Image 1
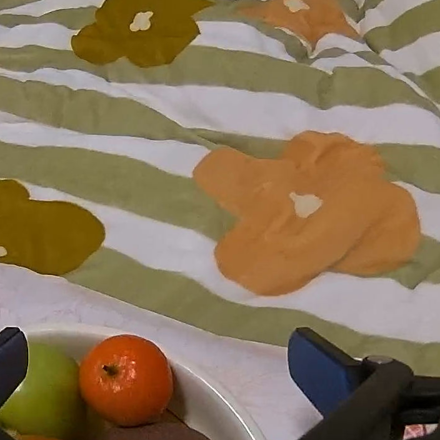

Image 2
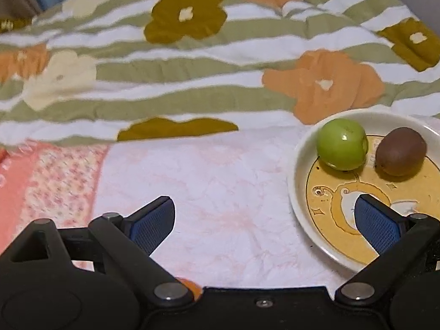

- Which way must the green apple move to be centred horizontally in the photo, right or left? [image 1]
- Right.
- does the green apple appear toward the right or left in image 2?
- Right.
